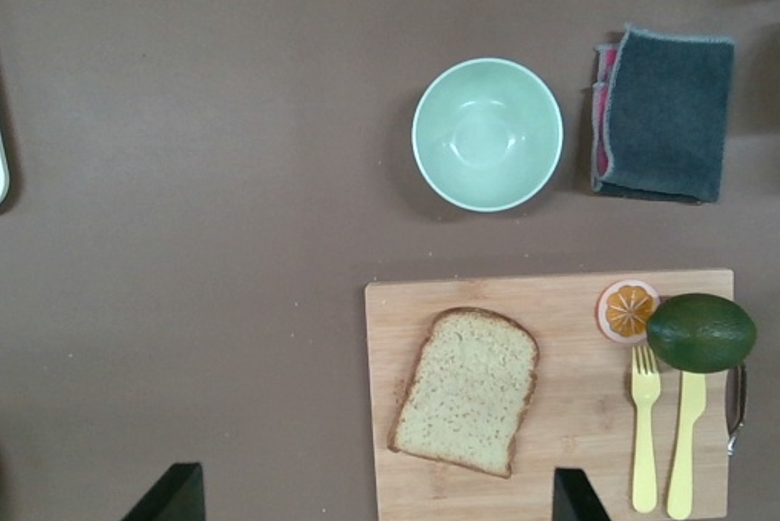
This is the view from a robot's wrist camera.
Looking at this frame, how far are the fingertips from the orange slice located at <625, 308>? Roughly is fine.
41 cm
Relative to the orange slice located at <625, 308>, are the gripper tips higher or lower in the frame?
lower
